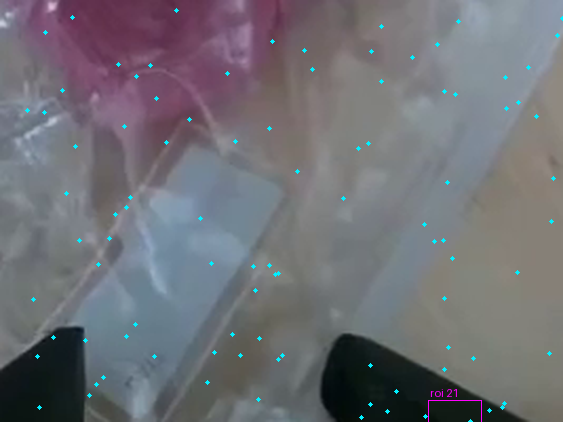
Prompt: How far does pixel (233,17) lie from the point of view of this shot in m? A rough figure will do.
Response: 0.12 m

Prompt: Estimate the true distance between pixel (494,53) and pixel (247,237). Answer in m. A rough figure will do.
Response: 0.05 m

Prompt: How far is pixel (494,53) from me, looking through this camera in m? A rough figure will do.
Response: 0.12 m

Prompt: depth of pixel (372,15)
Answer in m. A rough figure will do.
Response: 0.12 m

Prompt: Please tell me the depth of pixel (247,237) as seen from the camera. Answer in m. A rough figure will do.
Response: 0.11 m

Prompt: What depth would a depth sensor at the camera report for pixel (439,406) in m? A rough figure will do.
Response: 0.08 m

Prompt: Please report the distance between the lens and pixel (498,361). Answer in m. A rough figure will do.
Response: 0.11 m

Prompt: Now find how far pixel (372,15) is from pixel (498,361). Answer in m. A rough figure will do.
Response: 0.06 m

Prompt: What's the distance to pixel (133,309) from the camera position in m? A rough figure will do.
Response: 0.11 m

